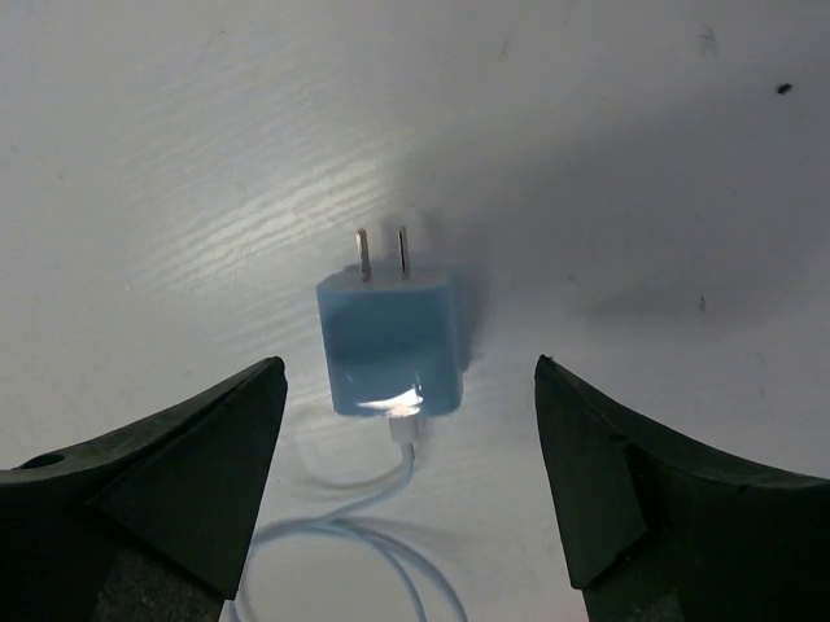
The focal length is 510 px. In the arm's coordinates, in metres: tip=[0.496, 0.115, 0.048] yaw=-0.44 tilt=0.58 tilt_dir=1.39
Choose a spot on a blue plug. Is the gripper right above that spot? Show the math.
Blue plug: pixel (387, 340)
Going straight down, the gripper lands at: (407, 371)
Gap right in the image ~ -0.006 m
Gap up in the image ~ 0.010 m
Image right, in the arm's axes = (cos(yaw), sin(yaw)) = (cos(-0.44), sin(-0.44)) = (0.905, -0.426)
Image up, in the arm's axes = (-sin(yaw), cos(yaw)) = (0.426, 0.905)
Move = gap right * image right + gap up * image up = -0.006 * (0.905, -0.426) + 0.010 * (0.426, 0.905) = (-0.001, 0.012) m
New position = tip + move = (0.496, 0.115) + (-0.001, 0.012) = (0.495, 0.127) m
Distance to move = sqrt((-0.001)**2 + 0.012**2) = 0.012 m
Lined up (within 0.02 m)? 0.012 < 0.02, so yes
